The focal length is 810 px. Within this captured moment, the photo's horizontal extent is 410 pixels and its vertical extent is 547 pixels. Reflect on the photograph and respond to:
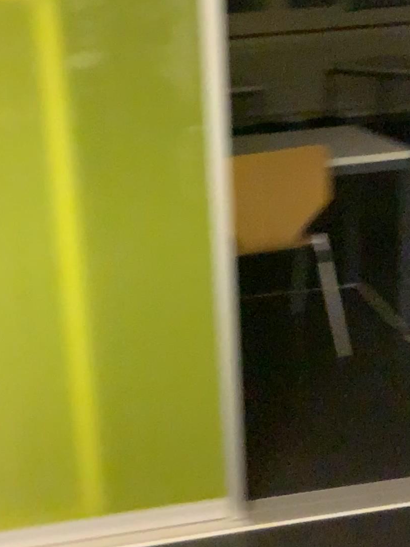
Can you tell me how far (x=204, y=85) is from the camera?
1.80 metres

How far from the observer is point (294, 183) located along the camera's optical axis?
275 cm

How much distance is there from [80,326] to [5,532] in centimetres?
59

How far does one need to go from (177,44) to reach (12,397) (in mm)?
945

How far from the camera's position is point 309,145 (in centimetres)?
274

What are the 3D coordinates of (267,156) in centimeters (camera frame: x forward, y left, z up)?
(272, -21, 40)

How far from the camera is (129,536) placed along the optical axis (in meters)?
2.14

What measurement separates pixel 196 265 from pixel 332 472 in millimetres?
801

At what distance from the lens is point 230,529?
216cm

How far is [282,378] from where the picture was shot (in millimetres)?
2871

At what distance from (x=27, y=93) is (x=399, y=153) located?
1568mm

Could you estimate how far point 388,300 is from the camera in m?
3.48

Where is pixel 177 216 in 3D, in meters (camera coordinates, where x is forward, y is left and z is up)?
(1.91, 0.06, 0.13)

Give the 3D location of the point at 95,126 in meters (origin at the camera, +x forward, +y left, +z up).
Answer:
(1.82, 0.25, 0.34)

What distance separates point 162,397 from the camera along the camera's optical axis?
6.81ft

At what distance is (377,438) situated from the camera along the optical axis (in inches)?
98.8
